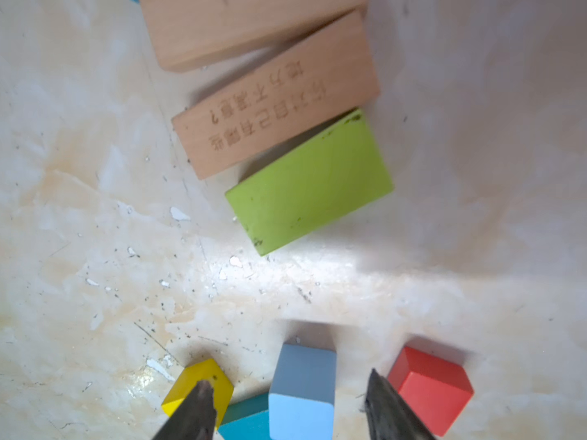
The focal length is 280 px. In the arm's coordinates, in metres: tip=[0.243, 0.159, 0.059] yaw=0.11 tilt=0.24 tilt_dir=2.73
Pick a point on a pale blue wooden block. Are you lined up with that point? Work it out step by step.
Pale blue wooden block: pixel (304, 380)
Spot straight below the gripper: (314, 310)
Gap right in the image ≈ 0.000 m
Gap up in the image ≈ -0.022 m
Image right, in the arm's axes = (cos(yaw), sin(yaw)) = (cos(0.11), sin(0.11)) = (0.994, 0.110)
Image up, in the arm's axes = (-sin(yaw), cos(yaw)) = (-0.110, 0.994)
Move = gap right * image right + gap up * image up = 0.000 * (0.994, 0.110) + (-0.022) * (-0.110, 0.994) = (0.002, -0.022) m
Goal = tip + move = (0.243, 0.159) + (0.002, -0.022) = (0.245, 0.137) m
Distance to move = sqrt(0.002^2 + (-0.022)^2) = 0.022 m
Lined up (within 0.02 m)? 0.022 >= 0.02, so no
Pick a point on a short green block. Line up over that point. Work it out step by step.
Short green block: pixel (331, 175)
Spot straight below the gripper: (314, 310)
Gap right in the image ≈ 0.006 m
Gap up in the image ≈ 0.066 m
Image right, in the arm's axes = (cos(yaw), sin(yaw)) = (cos(0.11), sin(0.11)) = (0.994, 0.110)
Image up, in the arm's axes = (-sin(yaw), cos(yaw)) = (-0.110, 0.994)
Move = gap right * image right + gap up * image up = 0.006 * (0.994, 0.110) + 0.066 * (-0.110, 0.994) = (-0.001, 0.066) m
Goal = tip + move = (0.243, 0.159) + (-0.001, 0.066) = (0.242, 0.225) m
Distance to move = sqrt((-0.001)^2 + 0.066^2) = 0.066 m
Lined up before moving (within 0.02 m)? 0.066 >= 0.02, so no
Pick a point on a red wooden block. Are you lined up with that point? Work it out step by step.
Red wooden block: pixel (429, 381)
Spot straight below the gripper: (314, 310)
Gap right in the image ≈ 0.055 m
Gap up in the image ≈ -0.018 m
Image right, in the arm's axes = (cos(yaw), sin(yaw)) = (cos(0.11), sin(0.11)) = (0.994, 0.110)
Image up, in the arm's axes = (-sin(yaw), cos(yaw)) = (-0.110, 0.994)
Move = gap right * image right + gap up * image up = 0.055 * (0.994, 0.110) + (-0.018) * (-0.110, 0.994) = (0.057, -0.012) m
Goal = tip + move = (0.243, 0.159) + (0.057, -0.012) = (0.300, 0.147) m
Distance to move = sqrt(0.057^2 + (-0.012)^2) = 0.058 m
Lined up (within 0.02 m)? 0.058 >= 0.02, so no
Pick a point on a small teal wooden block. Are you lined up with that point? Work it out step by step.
Small teal wooden block: pixel (243, 429)
Spot straight below the gripper: (314, 310)
Gap right in the image ≈ -0.037 m
Gap up in the image ≈ -0.075 m
Image right, in the arm's axes = (cos(yaw), sin(yaw)) = (cos(0.11), sin(0.11)) = (0.994, 0.110)
Image up, in the arm's axes = (-sin(yaw), cos(yaw)) = (-0.110, 0.994)
Move = gap right * image right + gap up * image up = -0.037 * (0.994, 0.110) + (-0.075) * (-0.110, 0.994) = (-0.029, -0.079) m
Goal = tip + move = (0.243, 0.159) + (-0.029, -0.079) = (0.214, 0.080) m
Distance to move = sqrt((-0.029)^2 + (-0.079)^2) = 0.084 m
Lined up (within 0.02 m)? 0.084 >= 0.02, so no
